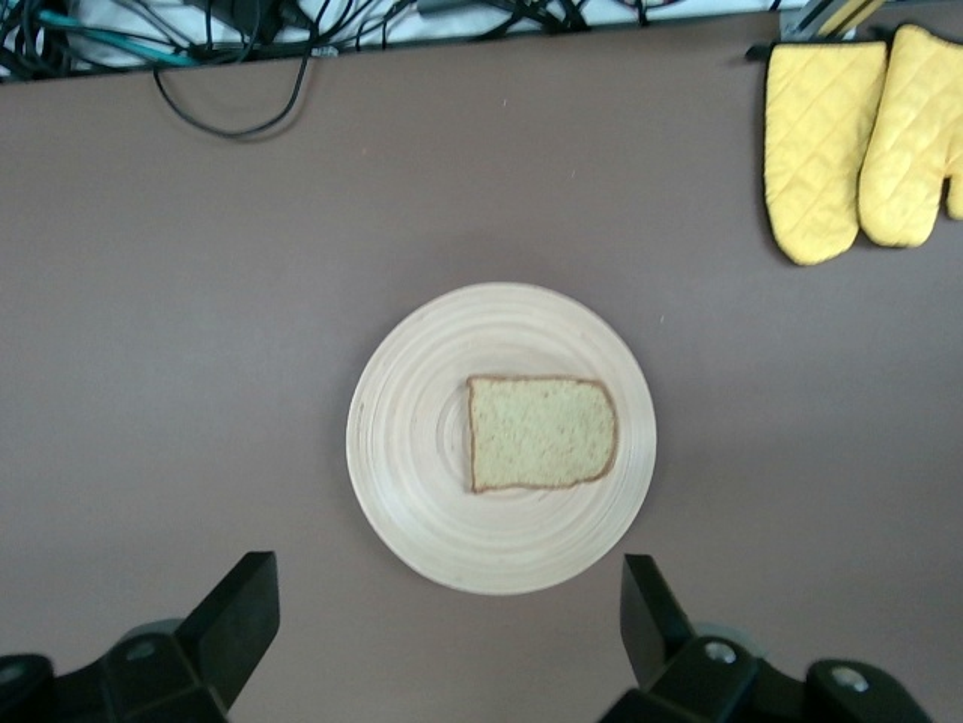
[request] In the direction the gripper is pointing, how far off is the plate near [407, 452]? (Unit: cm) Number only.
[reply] 41.9
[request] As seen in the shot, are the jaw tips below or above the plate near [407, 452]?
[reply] below
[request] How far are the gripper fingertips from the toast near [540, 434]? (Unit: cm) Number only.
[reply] 42.0
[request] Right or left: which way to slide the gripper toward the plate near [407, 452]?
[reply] left
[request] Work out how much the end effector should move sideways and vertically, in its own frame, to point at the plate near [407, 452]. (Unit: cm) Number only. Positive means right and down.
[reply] [-7.0, 6.0]
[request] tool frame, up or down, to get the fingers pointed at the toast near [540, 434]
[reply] down
